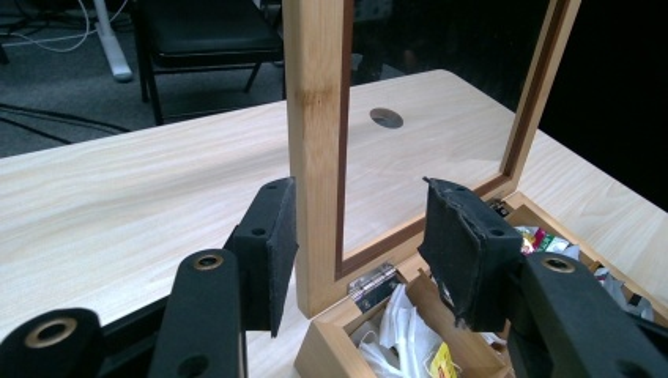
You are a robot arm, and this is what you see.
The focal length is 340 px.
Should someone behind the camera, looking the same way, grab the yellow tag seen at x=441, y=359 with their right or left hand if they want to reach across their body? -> left
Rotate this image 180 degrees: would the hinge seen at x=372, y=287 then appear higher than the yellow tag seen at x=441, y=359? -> no
